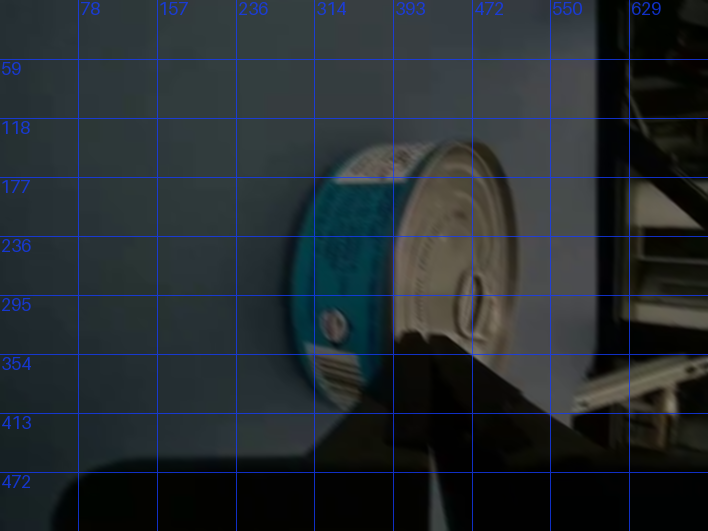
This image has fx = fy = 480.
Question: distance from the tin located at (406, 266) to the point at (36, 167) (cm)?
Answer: about 7.6 cm

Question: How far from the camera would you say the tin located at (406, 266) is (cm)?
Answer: about 11.7 cm

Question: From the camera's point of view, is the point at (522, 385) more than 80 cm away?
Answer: no

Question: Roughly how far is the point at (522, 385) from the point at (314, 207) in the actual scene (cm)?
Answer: about 24.2 cm

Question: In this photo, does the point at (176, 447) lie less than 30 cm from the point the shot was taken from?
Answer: yes

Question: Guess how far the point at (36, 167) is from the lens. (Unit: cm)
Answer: about 8.4 cm

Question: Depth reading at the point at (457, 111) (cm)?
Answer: about 20.2 cm

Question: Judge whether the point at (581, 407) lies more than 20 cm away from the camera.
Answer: yes

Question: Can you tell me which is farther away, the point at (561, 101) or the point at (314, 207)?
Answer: the point at (561, 101)

